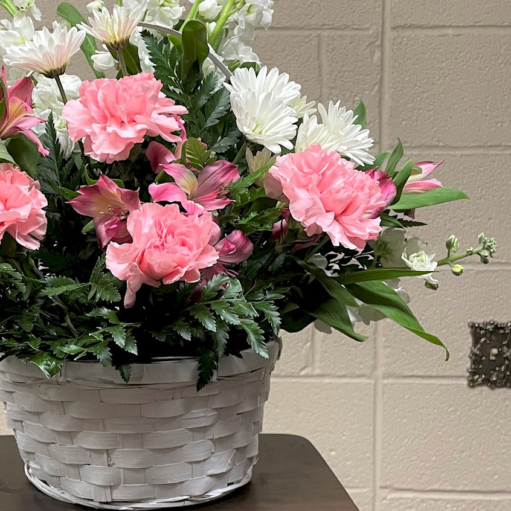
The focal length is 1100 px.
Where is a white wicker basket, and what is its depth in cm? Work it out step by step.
Position in the image: (138, 429)
Edge pixels: (12, 429), (261, 426)
Span in pixels = √((261 − 12)² + (429 − 426)²) = 249 px
True span ≈ 18.0 cm
Distance from the camera = focal length × true span / span in pixels = 1100 × 18.0 / 249 = 79.5 cm
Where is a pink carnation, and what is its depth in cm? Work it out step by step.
Position in the image: (120, 116)
Edge pixels: (66, 123), (183, 107)
Span in pixels = √((183 − 66)² + (123 − 107)²) = 118 px
True span ≈ 8.0 cm
Distance from the camera = focal length × true span / span in pixels = 1100 × 8.0 / 118 = 74.6 cm
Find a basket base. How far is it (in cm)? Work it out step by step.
Position in the image: (133, 505)
Edge pixels: (26, 476), (247, 482)
Span in pixels = √((247 − 26)² + (482 − 476)²) = 221 px
True span ≈ 16.4 cm
Distance from the camera = focal length × true span / span in pixels = 1100 × 16.4 / 221 = 81.6 cm
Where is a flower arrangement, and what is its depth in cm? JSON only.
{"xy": [134, 175], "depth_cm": 80.7}
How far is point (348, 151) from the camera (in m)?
0.802
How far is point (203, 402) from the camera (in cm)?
79.7
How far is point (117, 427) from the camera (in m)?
0.789
